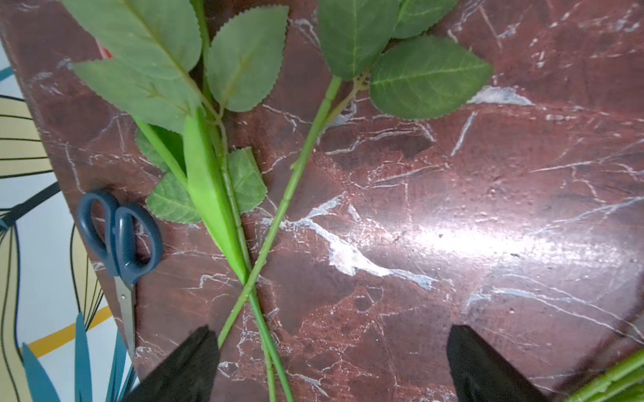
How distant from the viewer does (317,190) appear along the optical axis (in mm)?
161

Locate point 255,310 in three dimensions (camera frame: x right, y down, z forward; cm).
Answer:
(-4.7, 7.3, 20.0)

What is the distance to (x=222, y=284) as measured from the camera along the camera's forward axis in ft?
0.691

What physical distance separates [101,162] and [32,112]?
0.058 metres

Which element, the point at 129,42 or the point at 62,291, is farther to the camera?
the point at 62,291

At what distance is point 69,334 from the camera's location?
293mm

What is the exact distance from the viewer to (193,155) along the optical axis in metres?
0.135

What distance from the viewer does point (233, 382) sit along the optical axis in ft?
0.833

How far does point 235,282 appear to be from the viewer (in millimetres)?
207

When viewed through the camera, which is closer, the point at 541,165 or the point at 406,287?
the point at 541,165

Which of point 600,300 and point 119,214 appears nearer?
point 600,300

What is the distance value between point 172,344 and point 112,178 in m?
0.148

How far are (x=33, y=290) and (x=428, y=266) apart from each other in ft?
1.130

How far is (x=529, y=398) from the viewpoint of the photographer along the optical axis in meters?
0.064

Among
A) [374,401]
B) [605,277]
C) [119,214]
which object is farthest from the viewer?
[374,401]

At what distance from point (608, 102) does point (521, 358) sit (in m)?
0.145

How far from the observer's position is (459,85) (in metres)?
0.109

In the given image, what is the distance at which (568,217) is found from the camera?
13.1cm

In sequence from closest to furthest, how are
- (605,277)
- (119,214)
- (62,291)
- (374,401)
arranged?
1. (605,277)
2. (119,214)
3. (374,401)
4. (62,291)

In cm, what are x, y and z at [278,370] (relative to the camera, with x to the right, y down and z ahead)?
(-3.4, 12.5, 22.3)

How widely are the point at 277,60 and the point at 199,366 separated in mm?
126

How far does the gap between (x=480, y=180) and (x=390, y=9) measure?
89 mm

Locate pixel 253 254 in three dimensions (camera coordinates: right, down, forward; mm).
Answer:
(-47, 34, 192)
